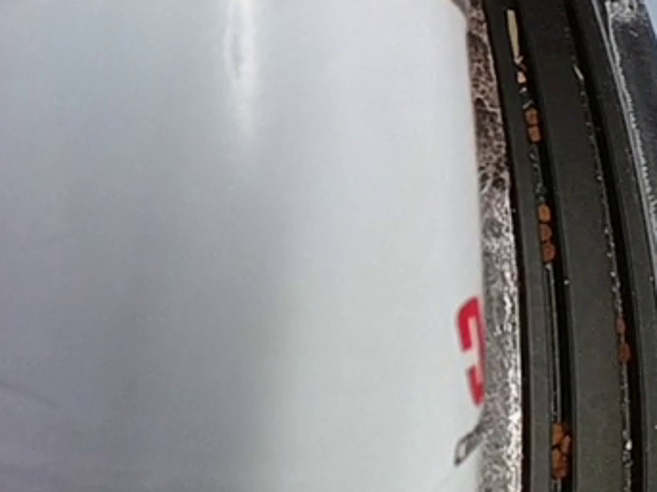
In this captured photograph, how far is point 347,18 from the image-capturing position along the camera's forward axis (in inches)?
2.19

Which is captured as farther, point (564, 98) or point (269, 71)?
point (564, 98)

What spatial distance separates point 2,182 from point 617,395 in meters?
0.24

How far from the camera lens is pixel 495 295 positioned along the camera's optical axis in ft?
0.83

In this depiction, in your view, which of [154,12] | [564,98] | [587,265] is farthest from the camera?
[564,98]

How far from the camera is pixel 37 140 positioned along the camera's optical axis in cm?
5.3

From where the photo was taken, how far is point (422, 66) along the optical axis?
6.2 centimetres

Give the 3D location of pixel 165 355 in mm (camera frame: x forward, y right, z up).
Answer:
(53, -13, -9)

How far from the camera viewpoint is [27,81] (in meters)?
0.05

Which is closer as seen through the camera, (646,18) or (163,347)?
(163,347)

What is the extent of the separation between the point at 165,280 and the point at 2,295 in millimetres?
17

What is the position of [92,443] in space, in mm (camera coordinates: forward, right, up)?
(54, -20, -18)

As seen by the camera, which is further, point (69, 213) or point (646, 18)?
point (646, 18)

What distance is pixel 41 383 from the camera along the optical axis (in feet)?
0.18

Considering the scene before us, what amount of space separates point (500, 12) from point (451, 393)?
0.937ft

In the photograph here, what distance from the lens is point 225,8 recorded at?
0.169 ft

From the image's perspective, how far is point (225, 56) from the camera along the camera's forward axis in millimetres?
52

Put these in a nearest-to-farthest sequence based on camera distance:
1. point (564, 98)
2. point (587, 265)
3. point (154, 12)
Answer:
point (154, 12)
point (587, 265)
point (564, 98)

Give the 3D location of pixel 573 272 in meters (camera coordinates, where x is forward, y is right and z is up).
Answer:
(0.255, 0.100, -0.012)

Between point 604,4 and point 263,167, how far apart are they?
1.026ft

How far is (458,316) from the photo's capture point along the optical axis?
0.07 metres

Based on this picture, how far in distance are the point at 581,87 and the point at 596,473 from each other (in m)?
0.17

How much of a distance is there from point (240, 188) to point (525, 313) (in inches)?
8.55
